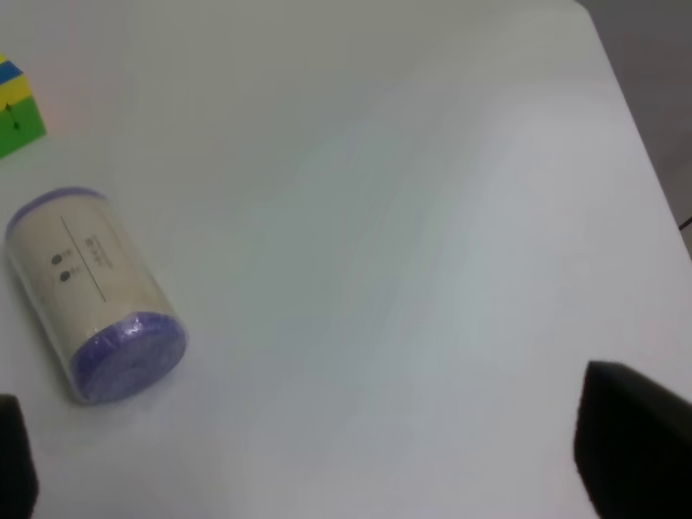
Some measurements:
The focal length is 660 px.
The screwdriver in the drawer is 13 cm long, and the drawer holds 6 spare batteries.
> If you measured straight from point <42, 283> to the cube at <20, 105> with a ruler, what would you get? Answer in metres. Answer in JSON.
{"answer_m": 0.152}
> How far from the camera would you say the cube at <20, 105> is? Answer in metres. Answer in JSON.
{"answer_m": 0.460}
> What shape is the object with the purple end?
It is a cylinder lying on its side.
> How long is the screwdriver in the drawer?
The screwdriver is 13 cm long.
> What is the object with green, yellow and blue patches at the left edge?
A colourful puzzle cube or block, partly in view
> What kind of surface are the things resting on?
A smooth white tabletop
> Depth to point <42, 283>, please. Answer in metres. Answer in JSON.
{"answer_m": 0.384}
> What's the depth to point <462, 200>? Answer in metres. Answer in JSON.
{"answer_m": 0.497}
